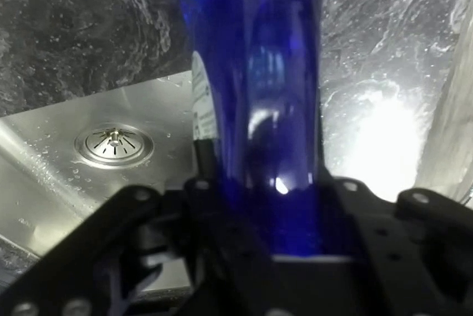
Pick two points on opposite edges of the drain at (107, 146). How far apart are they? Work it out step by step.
True span ≈ 11.1 cm
Opposite edges: (75, 146), (152, 146)
Span in the image = 152 - 75 = 77 px
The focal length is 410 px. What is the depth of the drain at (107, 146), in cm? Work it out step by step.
Depth = focal length · true span / span in the image = 410 · 11.1 / 77 = 59.1 cm
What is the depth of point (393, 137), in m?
0.345
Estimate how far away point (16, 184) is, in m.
0.571
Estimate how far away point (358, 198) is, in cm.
12.0
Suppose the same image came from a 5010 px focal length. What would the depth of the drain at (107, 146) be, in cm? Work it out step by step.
Depth = focal length · true span / span in the image = 5010 · 11.1 / 77 = 722.2 cm
